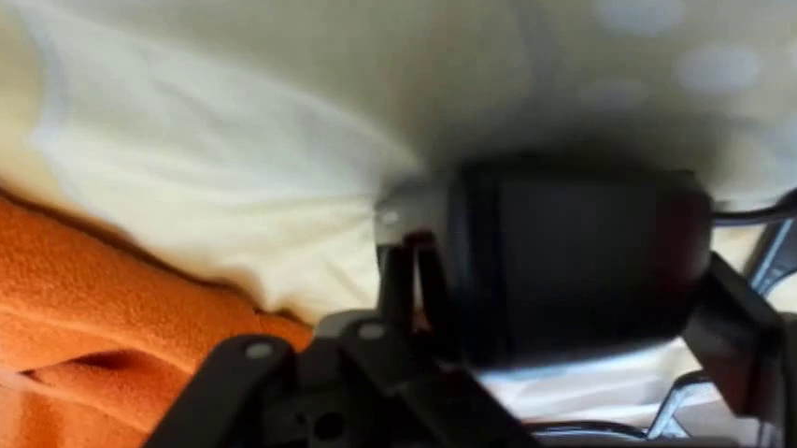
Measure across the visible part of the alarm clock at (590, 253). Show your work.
True size: about 5.6 cm
Edge pixels: (442, 270), (709, 241)
Size in pixels = sqrt((709 - 442)^2 + (270 - 241)^2) = 269 px
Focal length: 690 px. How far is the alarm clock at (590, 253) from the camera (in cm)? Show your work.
Depth = focal length * true size / size in pixels = 690 * 5.6 / 269 = 14.4 cm
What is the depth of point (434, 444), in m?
0.088
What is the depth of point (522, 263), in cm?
12.8
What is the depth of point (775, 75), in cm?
11.8
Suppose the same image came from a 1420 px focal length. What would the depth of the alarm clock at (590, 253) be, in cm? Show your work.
Depth = focal length * true size / size in pixels = 1420 * 5.6 / 269 = 29.6 cm
